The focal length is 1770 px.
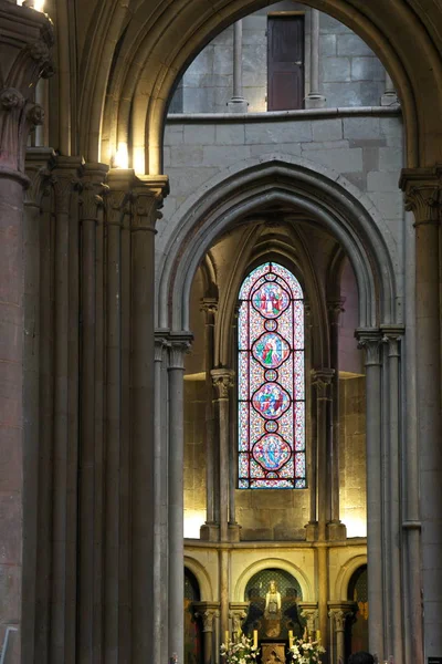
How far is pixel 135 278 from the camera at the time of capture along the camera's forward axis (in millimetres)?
17547

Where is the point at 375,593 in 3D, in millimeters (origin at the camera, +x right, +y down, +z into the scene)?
(2355, 3993, 26984)

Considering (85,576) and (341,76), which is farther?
(341,76)

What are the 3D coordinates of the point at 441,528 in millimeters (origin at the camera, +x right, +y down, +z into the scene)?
(2110, 1877, 16906)

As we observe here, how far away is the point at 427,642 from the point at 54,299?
4.77 meters

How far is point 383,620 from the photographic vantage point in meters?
26.8

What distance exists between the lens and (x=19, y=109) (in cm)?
1131

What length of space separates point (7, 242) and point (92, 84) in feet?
20.4

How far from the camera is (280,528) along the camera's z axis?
3384 cm

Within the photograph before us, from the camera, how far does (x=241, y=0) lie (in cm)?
1862

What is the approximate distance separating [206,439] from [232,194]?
24.2ft

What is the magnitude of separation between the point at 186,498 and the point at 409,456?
8619 millimetres

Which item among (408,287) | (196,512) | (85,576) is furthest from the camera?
(196,512)

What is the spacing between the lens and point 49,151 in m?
15.9

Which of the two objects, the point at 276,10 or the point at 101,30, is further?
the point at 276,10

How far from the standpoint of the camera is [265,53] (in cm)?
2916

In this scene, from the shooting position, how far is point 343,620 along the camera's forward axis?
107 ft

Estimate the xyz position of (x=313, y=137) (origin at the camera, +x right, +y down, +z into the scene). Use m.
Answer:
(1.46, -3.06, 27.86)

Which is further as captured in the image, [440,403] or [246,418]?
[246,418]

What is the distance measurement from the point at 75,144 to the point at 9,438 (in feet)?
20.7

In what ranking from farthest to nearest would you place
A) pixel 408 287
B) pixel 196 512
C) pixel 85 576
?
pixel 196 512 > pixel 408 287 > pixel 85 576

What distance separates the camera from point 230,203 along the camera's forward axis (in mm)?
27828

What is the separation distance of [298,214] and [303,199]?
3.08 metres
